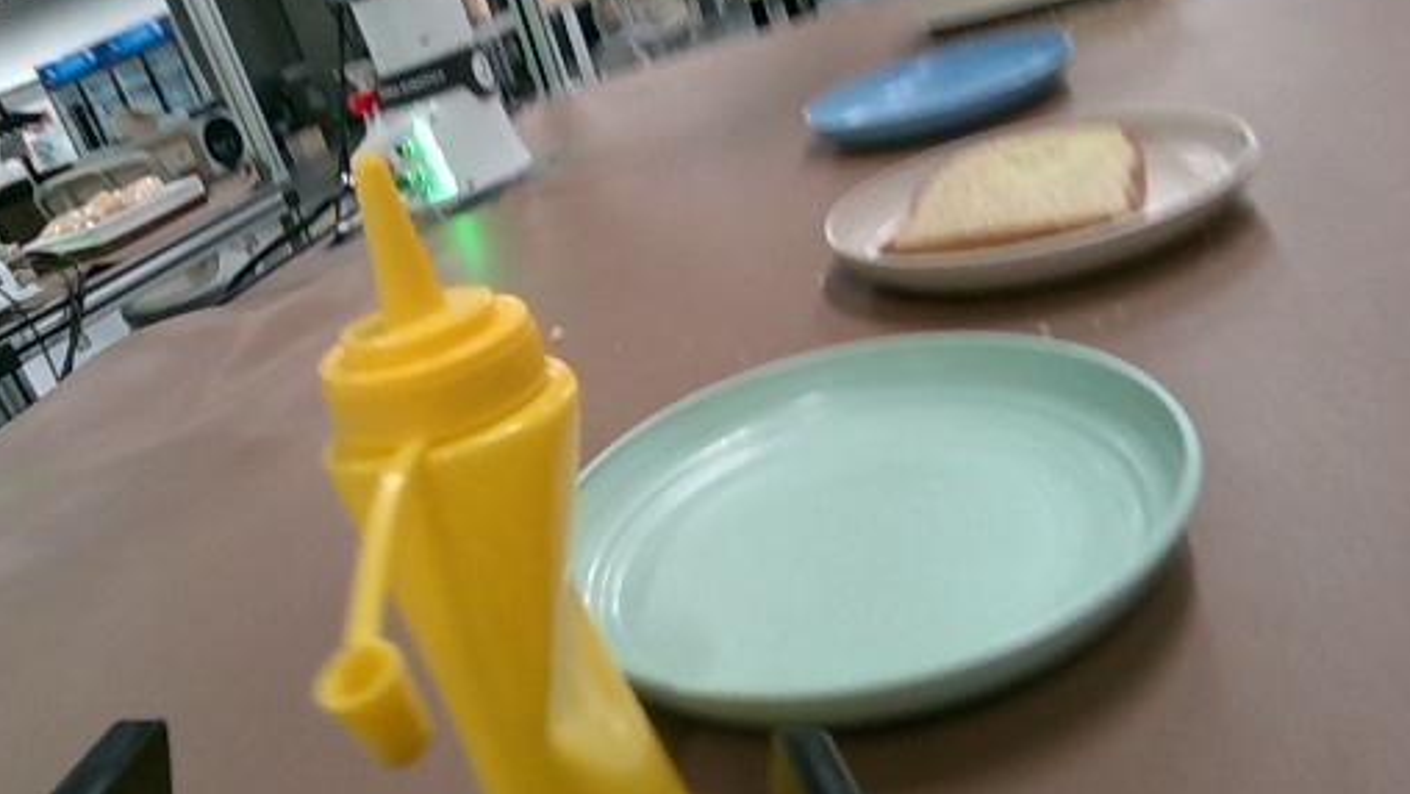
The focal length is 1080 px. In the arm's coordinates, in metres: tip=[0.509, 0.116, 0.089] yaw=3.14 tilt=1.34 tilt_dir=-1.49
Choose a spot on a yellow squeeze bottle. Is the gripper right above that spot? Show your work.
Yellow squeeze bottle: pixel (453, 412)
Going straight down, the gripper lands at: (480, 754)
Offset right in the picture ≈ 0.012 m, ignoring height (the point only appears left of the landing spot because of the viewpoint)
Offset up in the picture ≈ 0.023 m
Picture right, in the arm's axes = (cos(yaw), sin(yaw)) = (cos(3.14), sin(3.14)) = (-1.000, 0.002)
Picture up, in the arm's axes = (-sin(yaw), cos(yaw)) = (-0.002, -1.000)
Move = offset right × picture right + offset up × picture up = 0.012 × (-1.000, 0.002) + 0.023 × (-0.002, -1.000) = (-0.012, -0.023) m
New position = tip + move = (0.509, 0.116) + (-0.012, -0.023) = (0.497, 0.093) m
Length of the move = √((-0.012)² + (-0.023)²) = 0.026 m
Lined up (within 0.02 m)? 0.026 ≥ 0.02, so no
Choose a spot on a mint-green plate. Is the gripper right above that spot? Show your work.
Mint-green plate: pixel (872, 531)
Going straight down, the gripper lands at: (480, 754)
Offset right in the picture ≈ 0.088 m
Offset up in the picture ≈ 0.165 m
Picture right, in the arm's axes = (cos(yaw), sin(yaw)) = (cos(3.14), sin(3.14)) = (-1.000, 0.002)
Picture up, in the arm's axes = (-sin(yaw), cos(yaw)) = (-0.002, -1.000)
Move = offset right × picture right + offset up × picture up = 0.088 × (-1.000, 0.002) + 0.165 × (-0.002, -1.000) = (-0.088, -0.165) m
New position = tip + move = (0.509, 0.116) + (-0.088, -0.165) = (0.421, -0.049) m
Length of the move = √((-0.088)² + (-0.165)²) = 0.187 m
Lined up (within 0.02 m)? 0.187 ≥ 0.02, so no
